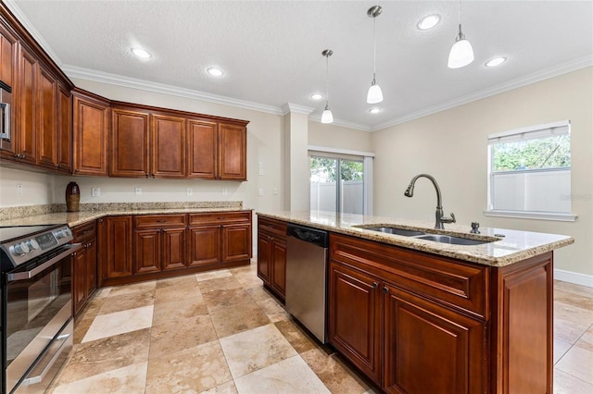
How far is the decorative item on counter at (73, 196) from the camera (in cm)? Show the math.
Endpoints: (72, 181), (72, 212)
Actual span ≈ 37.6 cm
Span in pixels = 212 - 181 = 31 px
Focal length ≈ 250 px
Depth = focal length × actual span / span in pixels = 250 × 37.6 / 31 = 303.2 cm
